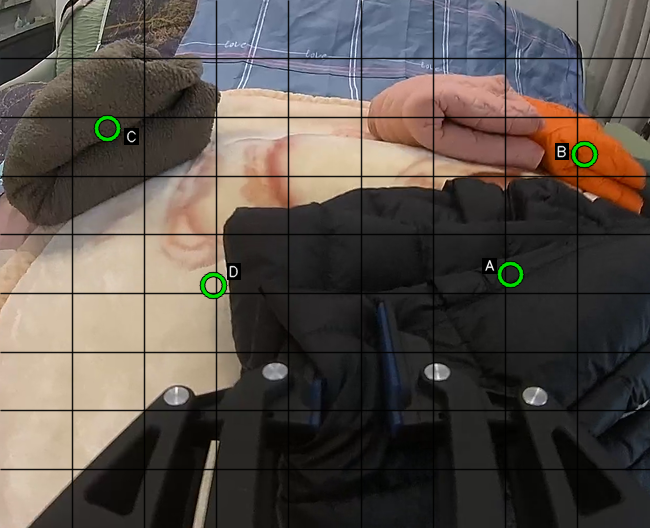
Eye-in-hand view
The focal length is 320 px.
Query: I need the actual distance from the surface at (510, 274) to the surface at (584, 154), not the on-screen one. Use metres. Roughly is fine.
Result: 0.37
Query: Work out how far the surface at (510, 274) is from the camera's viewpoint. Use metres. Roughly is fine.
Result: 0.15
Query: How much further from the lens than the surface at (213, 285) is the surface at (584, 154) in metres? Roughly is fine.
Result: 0.14
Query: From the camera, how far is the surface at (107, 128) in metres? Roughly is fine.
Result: 0.23
